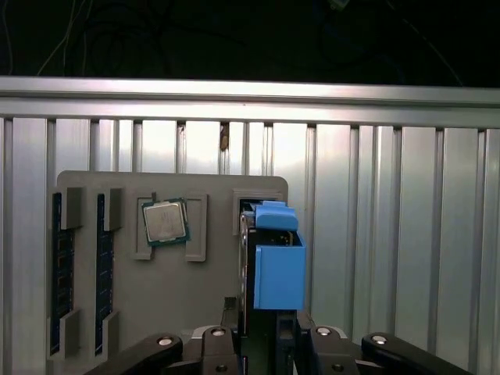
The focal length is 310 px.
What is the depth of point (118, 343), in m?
0.27
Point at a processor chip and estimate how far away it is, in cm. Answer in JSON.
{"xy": [166, 220], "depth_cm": 26.2}
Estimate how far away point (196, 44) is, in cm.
101.9
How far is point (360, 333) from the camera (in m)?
0.29
